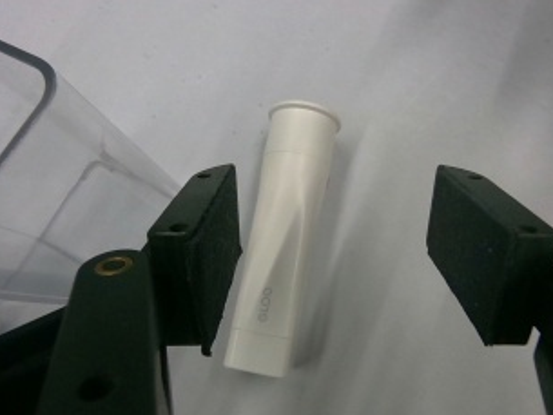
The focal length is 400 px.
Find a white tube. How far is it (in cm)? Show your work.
Pixel: (281, 241)
Edge pixels: (254, 371), (308, 101)
Span in the image = sqrt((308 - 254)**2 + (371 - 101)**2) = 275 px
Real span ~ 8.9 cm
Distance = focal length * real span / span in the image = 400 * 8.9 / 275 = 12.9 cm
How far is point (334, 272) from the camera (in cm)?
14.4
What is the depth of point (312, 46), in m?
0.171
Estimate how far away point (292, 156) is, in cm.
13.1
